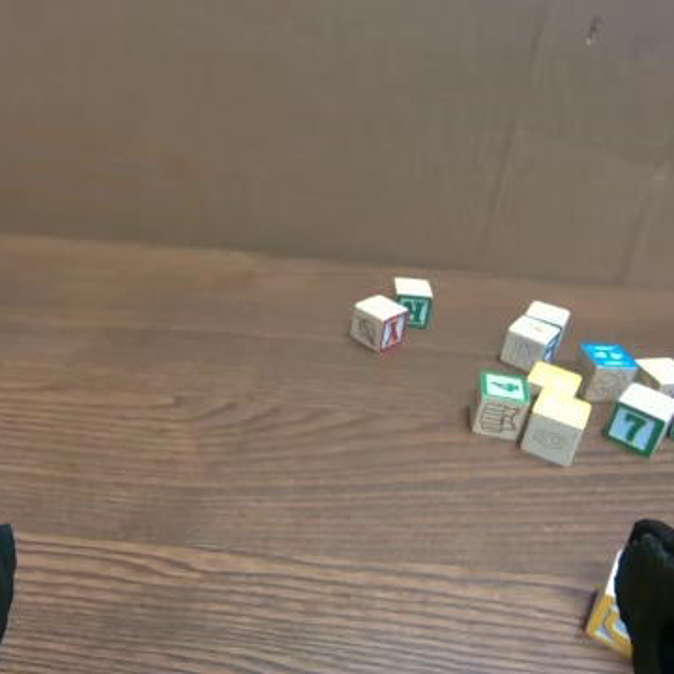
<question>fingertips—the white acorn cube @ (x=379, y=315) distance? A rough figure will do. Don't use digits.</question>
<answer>Thirty-seven centimetres</answer>
